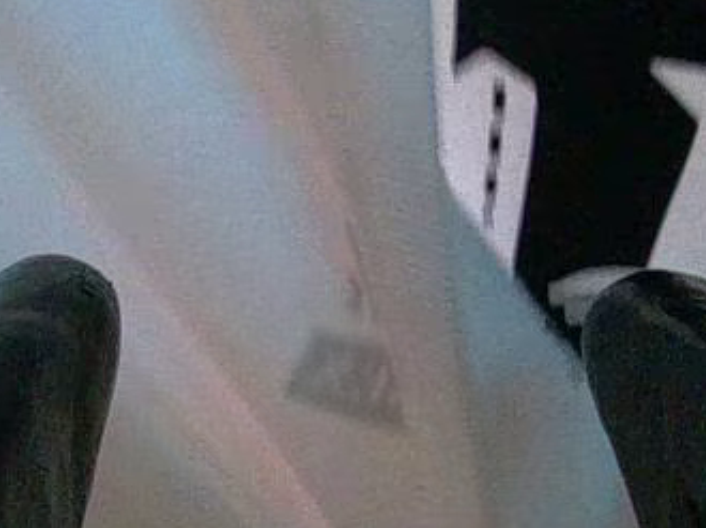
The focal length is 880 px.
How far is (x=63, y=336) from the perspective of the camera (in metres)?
0.08

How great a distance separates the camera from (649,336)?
0.08 meters

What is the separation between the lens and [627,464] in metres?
0.10

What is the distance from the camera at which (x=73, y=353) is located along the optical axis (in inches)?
3.14

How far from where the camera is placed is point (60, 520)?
0.07 meters

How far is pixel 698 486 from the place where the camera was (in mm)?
80

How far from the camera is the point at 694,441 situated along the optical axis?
79 mm
